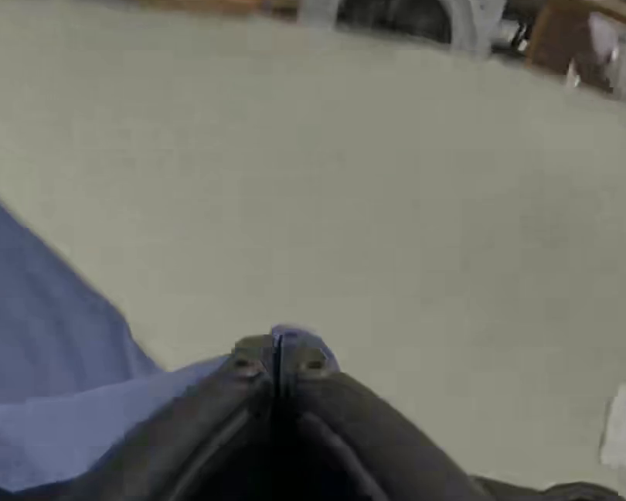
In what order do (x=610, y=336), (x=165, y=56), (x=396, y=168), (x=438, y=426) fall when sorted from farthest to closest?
(x=165, y=56) → (x=396, y=168) → (x=610, y=336) → (x=438, y=426)

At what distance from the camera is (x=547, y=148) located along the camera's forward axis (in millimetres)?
700

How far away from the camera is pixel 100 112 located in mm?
612

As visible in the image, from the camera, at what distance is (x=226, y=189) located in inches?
21.23

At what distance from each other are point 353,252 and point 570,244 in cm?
30.6

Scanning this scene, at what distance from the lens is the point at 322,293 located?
0.45 m

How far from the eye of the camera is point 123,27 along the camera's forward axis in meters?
0.85

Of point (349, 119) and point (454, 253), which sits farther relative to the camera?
point (349, 119)

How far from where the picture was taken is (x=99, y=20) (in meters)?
0.86

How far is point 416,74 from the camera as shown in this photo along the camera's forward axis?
838mm

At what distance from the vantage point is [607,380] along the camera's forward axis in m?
0.40

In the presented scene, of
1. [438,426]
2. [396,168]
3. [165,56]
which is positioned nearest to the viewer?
[438,426]

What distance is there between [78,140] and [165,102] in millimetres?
163

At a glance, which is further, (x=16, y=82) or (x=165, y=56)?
(x=165, y=56)

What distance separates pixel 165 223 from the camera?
19.12 inches

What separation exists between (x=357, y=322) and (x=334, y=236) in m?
0.12

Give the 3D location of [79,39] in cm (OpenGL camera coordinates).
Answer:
(-51.0, 44.1, -78.5)

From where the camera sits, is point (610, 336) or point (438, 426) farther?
point (610, 336)

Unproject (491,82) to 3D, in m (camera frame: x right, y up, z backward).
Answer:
(0.398, 0.346, -0.860)

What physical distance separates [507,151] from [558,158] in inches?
4.04

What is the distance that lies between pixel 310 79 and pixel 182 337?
1.813ft

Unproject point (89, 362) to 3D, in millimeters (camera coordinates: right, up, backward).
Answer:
(-191, -106, -350)

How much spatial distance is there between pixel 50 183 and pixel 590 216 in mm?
762
